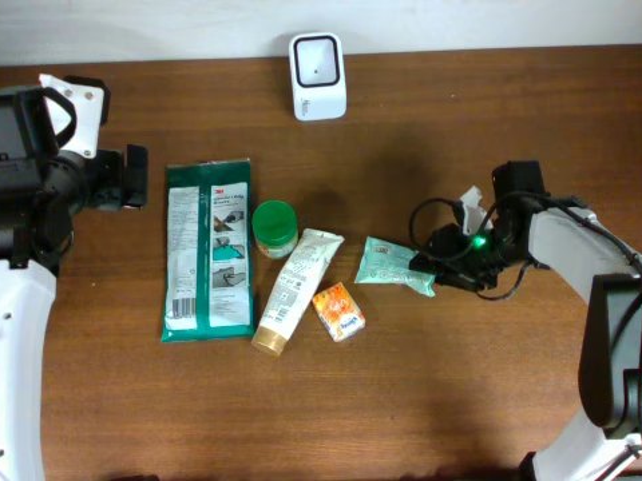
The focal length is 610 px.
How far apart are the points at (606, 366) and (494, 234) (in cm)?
33.9
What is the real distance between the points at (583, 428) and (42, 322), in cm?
48.6
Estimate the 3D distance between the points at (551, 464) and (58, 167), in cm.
58.4
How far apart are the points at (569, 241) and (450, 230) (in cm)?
23.9
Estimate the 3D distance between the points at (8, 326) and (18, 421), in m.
0.065
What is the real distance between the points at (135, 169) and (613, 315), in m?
0.473
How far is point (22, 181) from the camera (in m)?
0.499
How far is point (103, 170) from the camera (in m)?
0.622
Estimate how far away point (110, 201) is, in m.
0.634
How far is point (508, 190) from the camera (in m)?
0.781
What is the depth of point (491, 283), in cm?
85.1
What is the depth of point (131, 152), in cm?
64.3
